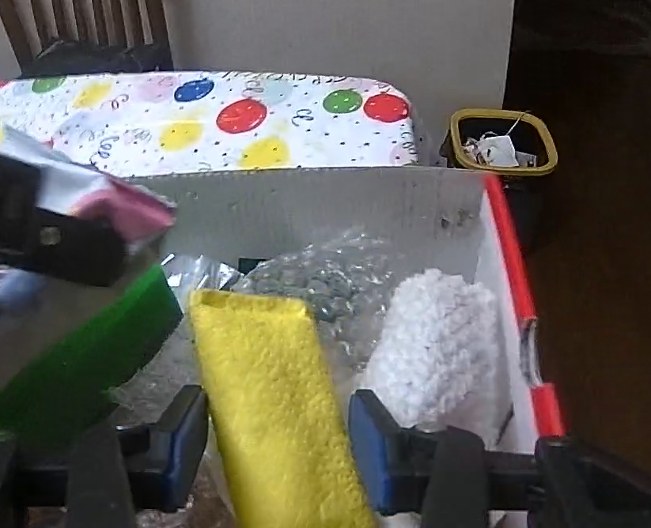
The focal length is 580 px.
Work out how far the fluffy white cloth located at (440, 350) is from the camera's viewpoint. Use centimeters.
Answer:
19.7 centimeters
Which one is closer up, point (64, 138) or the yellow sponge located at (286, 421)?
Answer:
the yellow sponge located at (286, 421)
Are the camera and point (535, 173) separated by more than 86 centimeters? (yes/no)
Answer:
yes
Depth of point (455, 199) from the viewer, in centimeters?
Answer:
27.6 centimeters
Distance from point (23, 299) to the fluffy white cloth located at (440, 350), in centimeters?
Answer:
13.4 centimeters
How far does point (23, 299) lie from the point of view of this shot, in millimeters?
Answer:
152 millimeters
